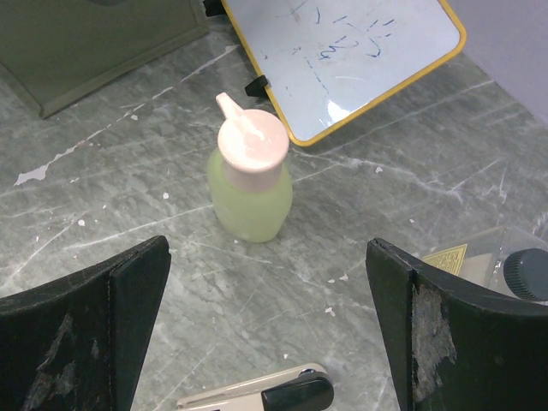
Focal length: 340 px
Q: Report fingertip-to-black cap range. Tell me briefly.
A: That's about 18.9 centimetres.
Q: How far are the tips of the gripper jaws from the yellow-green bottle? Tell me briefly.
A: roughly 8.7 centimetres
